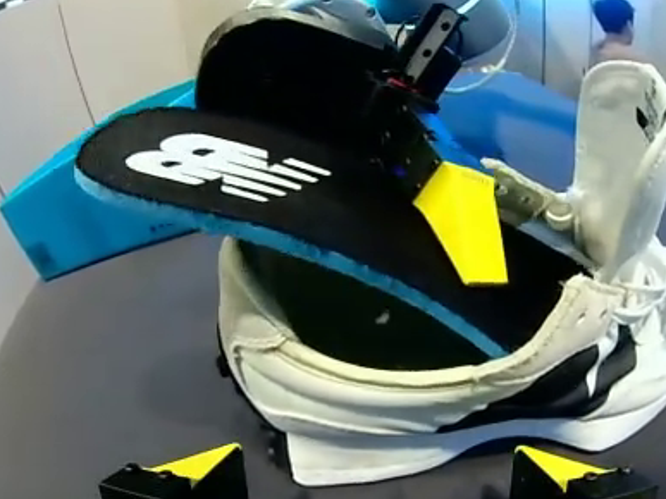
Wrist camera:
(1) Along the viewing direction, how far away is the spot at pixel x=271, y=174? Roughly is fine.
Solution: about 104 millimeters
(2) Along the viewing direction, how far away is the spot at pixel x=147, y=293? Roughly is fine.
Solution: about 323 millimeters
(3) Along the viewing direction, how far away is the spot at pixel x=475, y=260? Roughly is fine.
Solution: about 106 millimeters
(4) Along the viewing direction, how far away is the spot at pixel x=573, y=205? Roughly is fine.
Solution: about 138 millimeters
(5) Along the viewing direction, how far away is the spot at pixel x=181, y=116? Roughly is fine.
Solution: about 117 millimeters
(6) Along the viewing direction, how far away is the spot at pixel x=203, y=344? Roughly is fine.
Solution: about 252 millimeters
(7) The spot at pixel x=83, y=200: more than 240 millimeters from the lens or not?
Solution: yes
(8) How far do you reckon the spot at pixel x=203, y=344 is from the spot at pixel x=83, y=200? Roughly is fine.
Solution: about 256 millimeters
